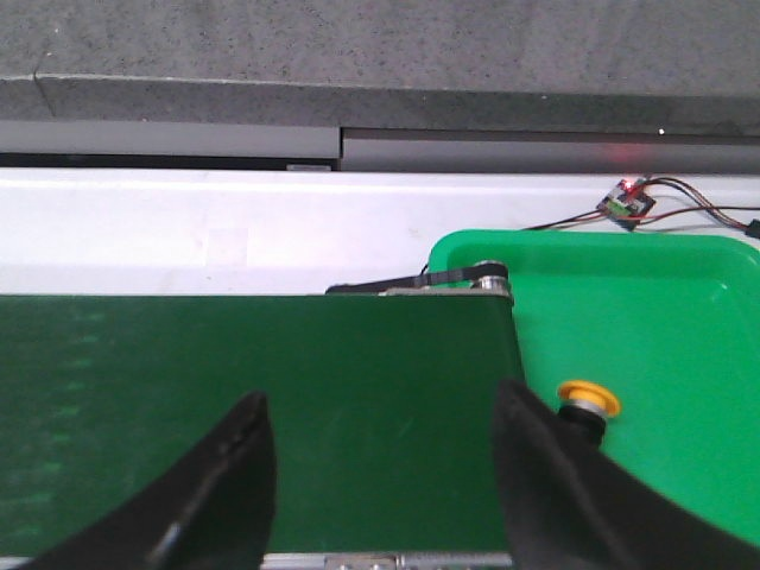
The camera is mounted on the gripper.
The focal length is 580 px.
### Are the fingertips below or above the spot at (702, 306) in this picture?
below

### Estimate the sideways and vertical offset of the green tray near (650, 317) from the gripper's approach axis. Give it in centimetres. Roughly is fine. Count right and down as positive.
(20, 12)

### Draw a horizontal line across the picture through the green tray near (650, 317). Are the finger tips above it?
no

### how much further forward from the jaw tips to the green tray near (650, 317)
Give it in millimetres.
302

